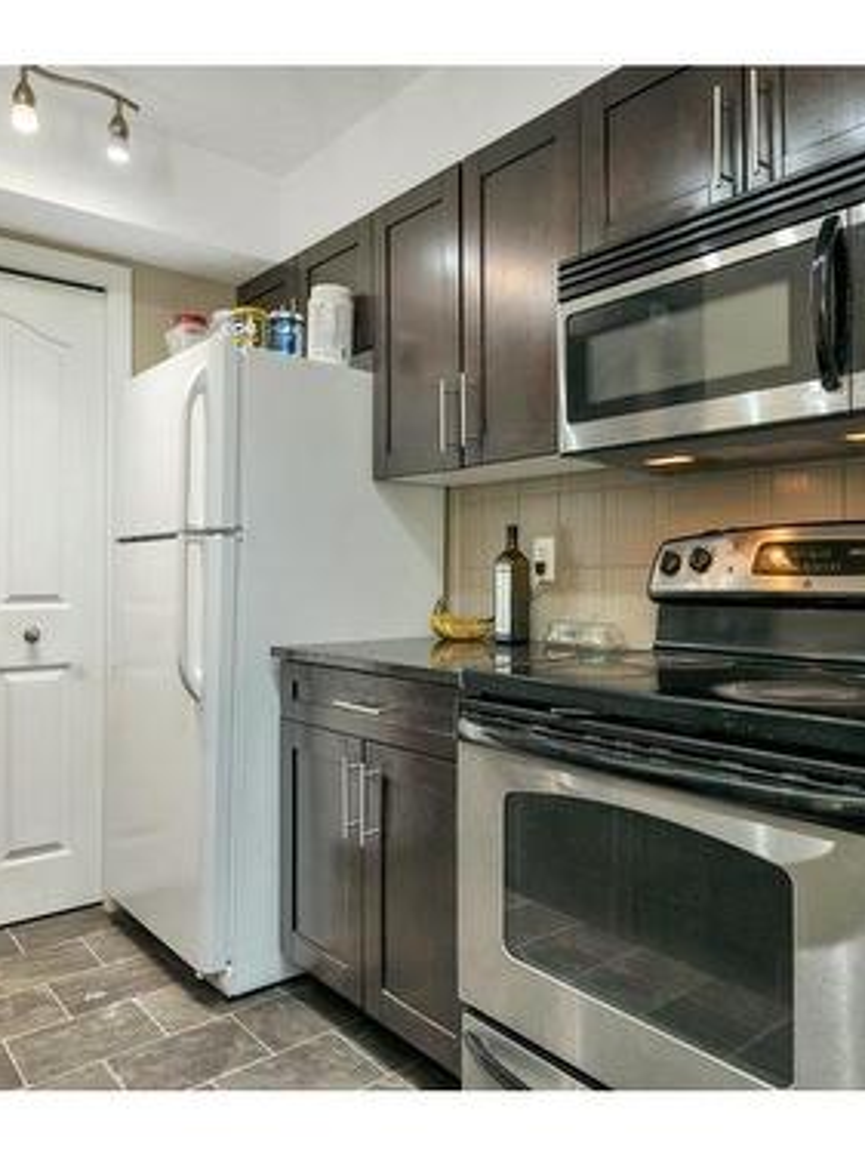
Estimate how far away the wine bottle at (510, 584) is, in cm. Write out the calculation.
Endpoints: (512, 524), (512, 645)
True size ≈ 32.7 cm
Apparent size = 645 - 524 = 121 px
Focal length ≈ 820 px
Distance = focal length × true size / apparent size = 820 × 32.7 / 121 = 221.6 cm
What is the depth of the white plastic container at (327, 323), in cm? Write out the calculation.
Endpoints: (329, 283), (329, 363)
True size ≈ 23.4 cm
Apparent size = 363 - 283 = 80 px
Distance = focal length × true size / apparent size = 820 × 23.4 / 80 = 239.8 cm
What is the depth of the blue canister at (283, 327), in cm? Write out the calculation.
Endpoints: (285, 304), (285, 355)
True size ≈ 14.6 cm
Apparent size = 355 - 304 = 51 px
Distance = focal length × true size / apparent size = 820 × 14.6 / 51 = 234.7 cm
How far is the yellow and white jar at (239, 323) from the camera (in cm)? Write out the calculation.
Endpoints: (210, 325), (267, 325)
True size ≈ 16.8 cm
Apparent size = 267 - 210 = 57 px
Distance = focal length × true size / apparent size = 820 × 16.8 / 57 = 241.7 cm
